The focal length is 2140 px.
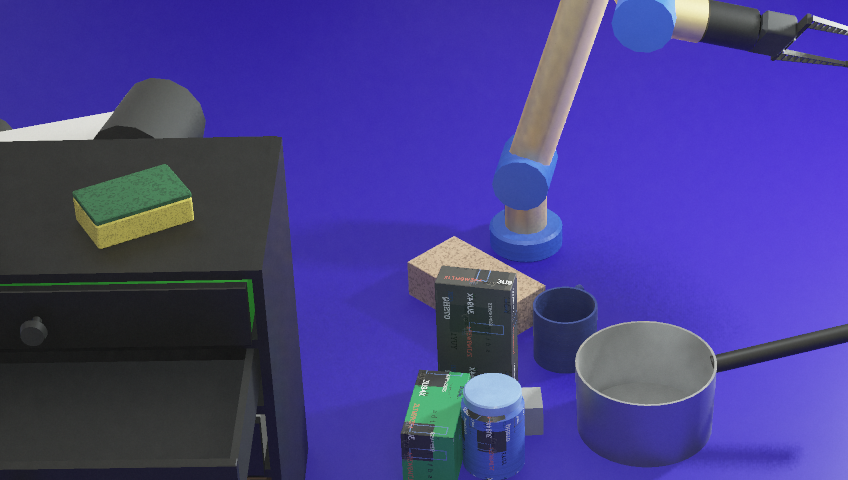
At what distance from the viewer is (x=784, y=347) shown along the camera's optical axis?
2574 mm

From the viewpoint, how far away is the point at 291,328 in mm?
2437

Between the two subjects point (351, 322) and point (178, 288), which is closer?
point (178, 288)

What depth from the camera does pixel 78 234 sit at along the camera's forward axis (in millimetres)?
2222

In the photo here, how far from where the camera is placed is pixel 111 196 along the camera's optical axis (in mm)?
2215

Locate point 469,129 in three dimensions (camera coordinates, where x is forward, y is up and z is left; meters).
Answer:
(3.237, 0.167, -0.069)

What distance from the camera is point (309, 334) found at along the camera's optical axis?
2.812 metres

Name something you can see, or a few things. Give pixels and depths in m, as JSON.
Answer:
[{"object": "jar", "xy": [493, 426], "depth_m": 2.498}, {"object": "sponge", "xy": [133, 206], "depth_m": 2.197}]

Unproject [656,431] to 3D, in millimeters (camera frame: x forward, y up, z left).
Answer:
(2530, -226, -274)

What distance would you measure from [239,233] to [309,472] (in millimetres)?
466

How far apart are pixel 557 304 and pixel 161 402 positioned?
0.678 m

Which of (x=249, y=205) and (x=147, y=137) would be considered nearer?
(x=249, y=205)

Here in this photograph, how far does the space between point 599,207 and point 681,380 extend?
0.440m

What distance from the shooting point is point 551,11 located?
11.637 feet

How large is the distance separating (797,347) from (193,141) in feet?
2.523

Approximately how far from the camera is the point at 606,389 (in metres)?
2.685

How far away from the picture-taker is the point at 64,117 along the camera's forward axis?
331.2cm

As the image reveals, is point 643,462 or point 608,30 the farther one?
point 608,30
